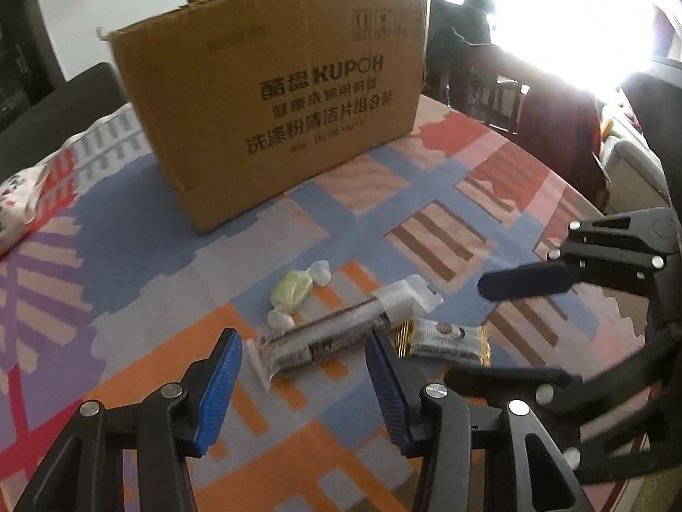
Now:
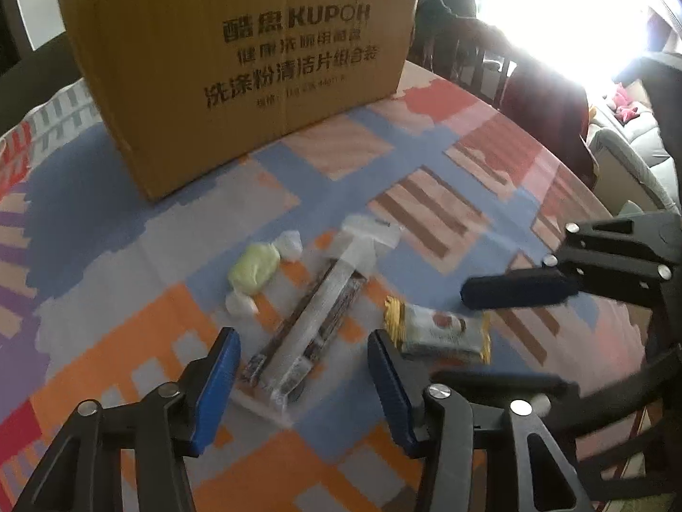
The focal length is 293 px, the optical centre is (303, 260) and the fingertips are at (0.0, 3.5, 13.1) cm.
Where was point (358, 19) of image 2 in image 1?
[373, 70]
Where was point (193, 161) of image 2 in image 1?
[237, 200]
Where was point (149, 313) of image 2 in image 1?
[201, 327]
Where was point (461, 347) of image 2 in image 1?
[462, 350]
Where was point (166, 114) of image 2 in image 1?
[215, 161]
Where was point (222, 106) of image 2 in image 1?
[261, 153]
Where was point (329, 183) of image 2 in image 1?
[353, 217]
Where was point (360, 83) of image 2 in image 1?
[378, 125]
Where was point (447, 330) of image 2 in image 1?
[448, 336]
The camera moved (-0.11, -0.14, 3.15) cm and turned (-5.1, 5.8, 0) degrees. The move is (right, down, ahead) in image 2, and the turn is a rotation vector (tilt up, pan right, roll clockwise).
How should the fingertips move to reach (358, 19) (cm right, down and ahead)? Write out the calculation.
Same point in image 1: (373, 70)
Lens distortion: too large to triangulate
Depth ~ 13.9 cm
Right of the camera ~ 3.6 cm
Down from the camera ~ -15.6 cm
Offset = (right, down, depth) - fingertips = (3.6, -15.6, 13.9) - (0.0, 3.5, 13.1) = (3.6, -19.1, 0.8) cm
Would closing now pinch that exact spot? no
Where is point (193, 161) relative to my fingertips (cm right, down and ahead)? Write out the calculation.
Same point in image 1: (237, 200)
Lens distortion: too large to triangulate
Depth ~ 15.8 cm
Right of the camera ~ -6.5 cm
Down from the camera ~ -5.9 cm
Offset = (right, down, depth) - fingertips = (-6.5, -5.9, 15.8) - (0.0, 3.5, 13.1) = (-6.5, -9.4, 2.7) cm
Would closing now pinch that exact spot? no
